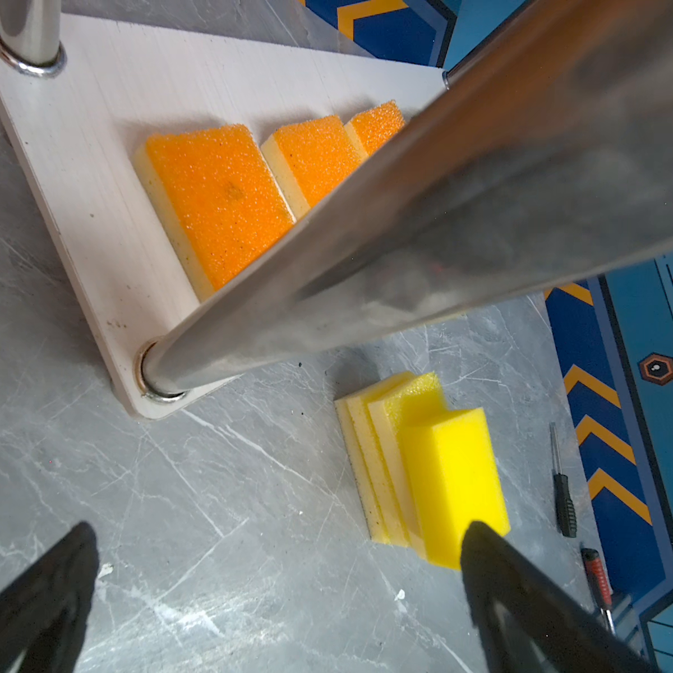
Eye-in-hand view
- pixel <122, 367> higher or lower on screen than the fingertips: higher
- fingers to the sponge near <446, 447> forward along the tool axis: 13.6 centimetres
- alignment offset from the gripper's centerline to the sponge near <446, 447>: right: 11.3 centimetres, down: 9.6 centimetres
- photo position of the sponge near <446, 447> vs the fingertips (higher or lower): higher
